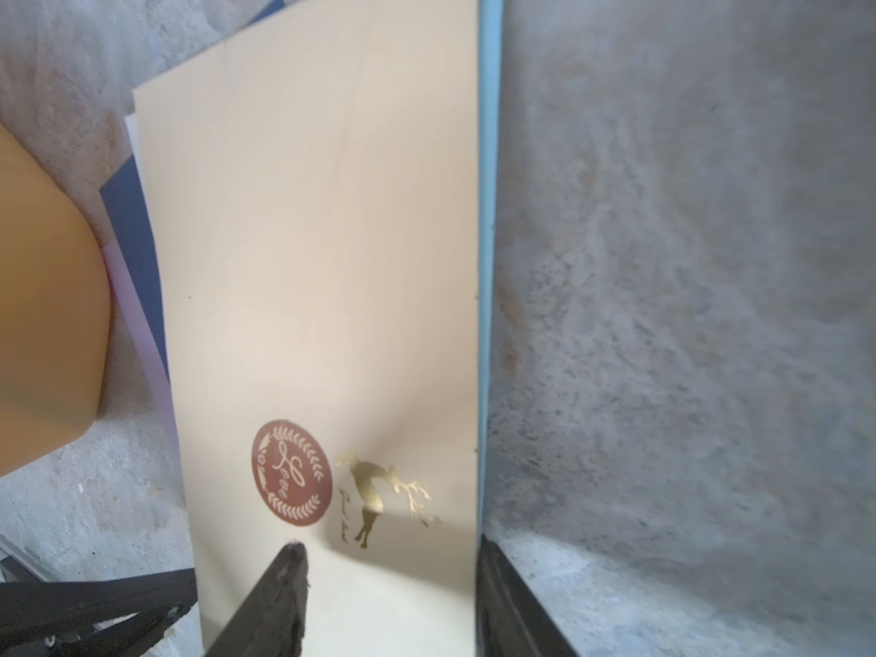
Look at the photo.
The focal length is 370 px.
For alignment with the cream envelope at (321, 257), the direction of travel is left.
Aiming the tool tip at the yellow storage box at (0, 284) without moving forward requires 15.0 centimetres left and 4.5 centimetres up.
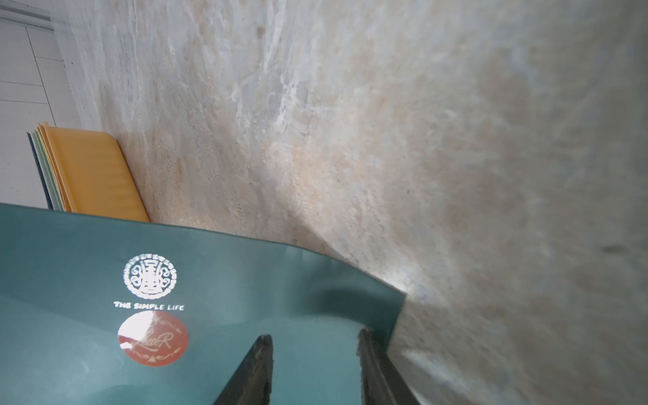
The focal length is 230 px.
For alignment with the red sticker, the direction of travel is left.
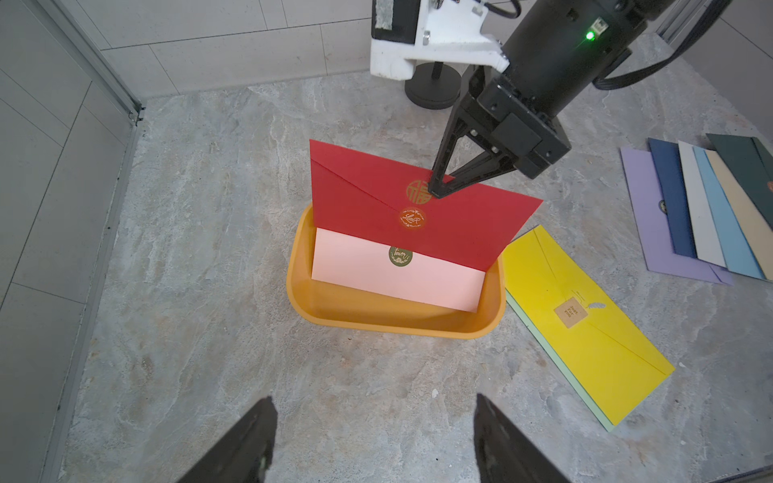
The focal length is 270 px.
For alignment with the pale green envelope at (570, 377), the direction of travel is right.
